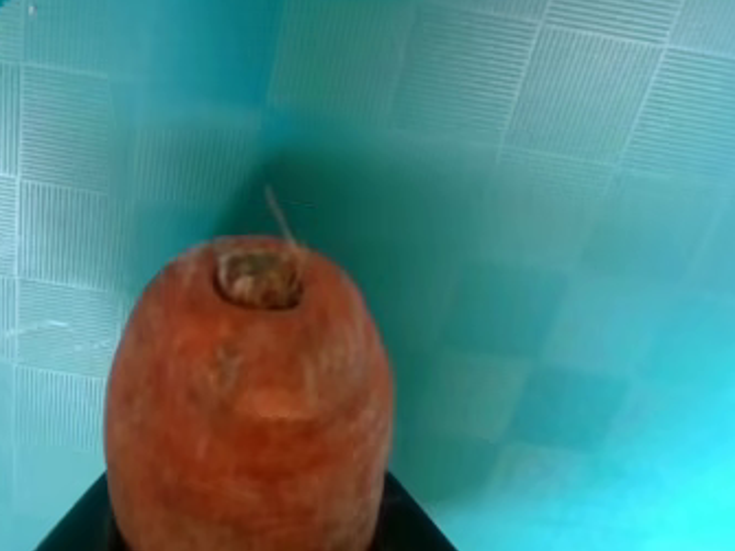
The photo places pixel x=720, y=176 at a depth of 8.3 cm.
The distance between the camera and pixel x=663, y=82 comes out to 7.8 cm.
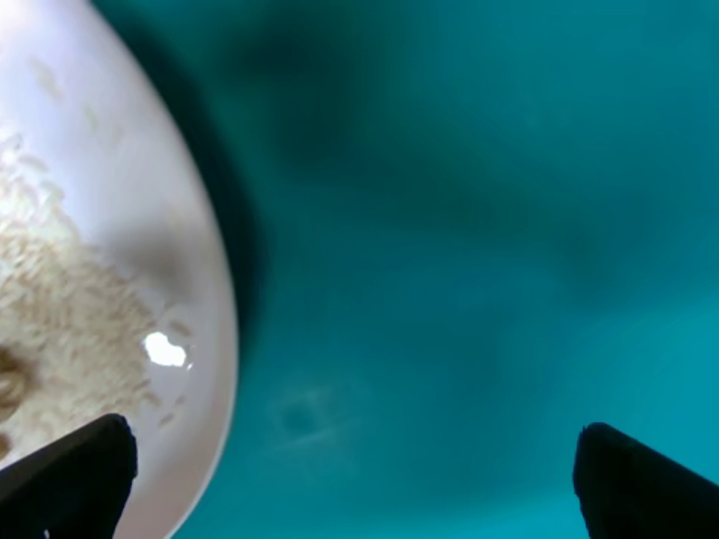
The photo places pixel x=569, y=110 at a depth of 10.8 cm.
The distance between the camera and pixel x=375, y=135 comes out to 11.1 cm.
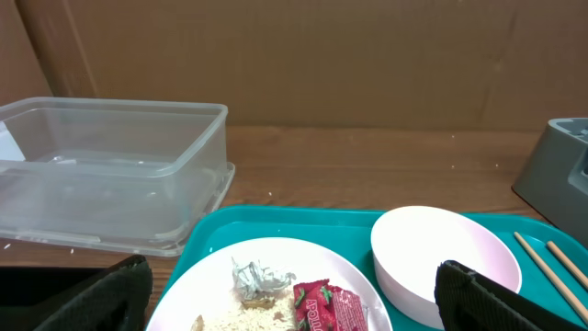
The photo places pixel x=469, y=291 at a depth of 7.8 cm.
The distance between the camera and pixel x=151, y=206 comes out to 29.3 cm.
